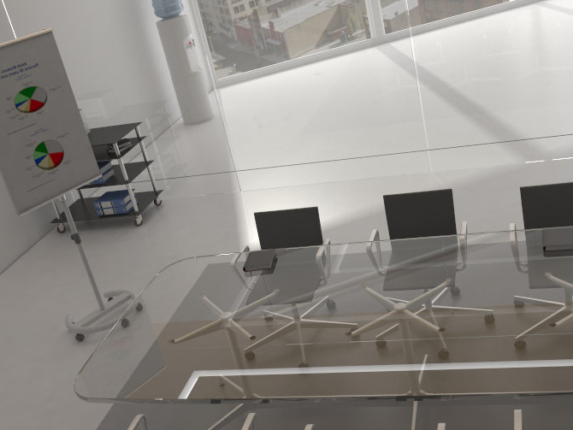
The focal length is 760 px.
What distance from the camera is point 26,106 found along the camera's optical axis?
498 cm

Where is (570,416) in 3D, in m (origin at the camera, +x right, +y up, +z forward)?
(1.40, -0.99, 3.68)

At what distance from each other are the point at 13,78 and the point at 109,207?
8.16ft

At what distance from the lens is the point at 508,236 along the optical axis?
13.1 ft

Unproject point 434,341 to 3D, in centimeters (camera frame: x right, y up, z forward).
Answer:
(64, -55, 328)

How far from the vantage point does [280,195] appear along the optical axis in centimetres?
719

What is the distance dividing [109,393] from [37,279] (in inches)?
136

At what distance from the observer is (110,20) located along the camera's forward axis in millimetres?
7051

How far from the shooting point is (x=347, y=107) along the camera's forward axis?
6831mm

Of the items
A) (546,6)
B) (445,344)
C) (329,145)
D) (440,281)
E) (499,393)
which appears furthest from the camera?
(329,145)

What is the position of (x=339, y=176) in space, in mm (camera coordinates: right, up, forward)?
(507, 364, 7157)

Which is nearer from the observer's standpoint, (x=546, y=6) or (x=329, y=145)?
(x=546, y=6)

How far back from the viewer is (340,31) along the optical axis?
6543 millimetres

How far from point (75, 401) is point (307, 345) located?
2.02 m

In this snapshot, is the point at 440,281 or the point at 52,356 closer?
the point at 440,281

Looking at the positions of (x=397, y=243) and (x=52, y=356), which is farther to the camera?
(x=52, y=356)

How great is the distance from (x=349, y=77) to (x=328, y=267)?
3.01m

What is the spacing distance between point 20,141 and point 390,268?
2.60 meters

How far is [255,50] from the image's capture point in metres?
6.82

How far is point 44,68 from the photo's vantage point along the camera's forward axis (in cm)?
504

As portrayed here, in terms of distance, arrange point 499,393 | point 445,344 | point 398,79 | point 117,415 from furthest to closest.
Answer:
point 398,79 > point 117,415 > point 445,344 > point 499,393

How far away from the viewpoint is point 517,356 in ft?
10.0

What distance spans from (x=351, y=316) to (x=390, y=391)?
622 millimetres
